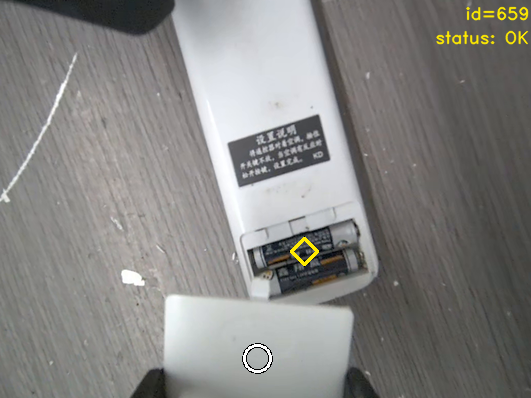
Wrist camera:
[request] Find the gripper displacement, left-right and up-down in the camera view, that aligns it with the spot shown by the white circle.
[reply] 0.2 centimeters right and 1.4 centimeters up
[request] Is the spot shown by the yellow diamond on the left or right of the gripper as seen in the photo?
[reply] right
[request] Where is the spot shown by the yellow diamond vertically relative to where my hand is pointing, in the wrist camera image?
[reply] 0.5 centimeters up
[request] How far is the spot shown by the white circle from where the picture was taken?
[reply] 8.6 centimeters
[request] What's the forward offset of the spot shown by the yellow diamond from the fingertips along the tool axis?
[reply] 5.1 centimeters
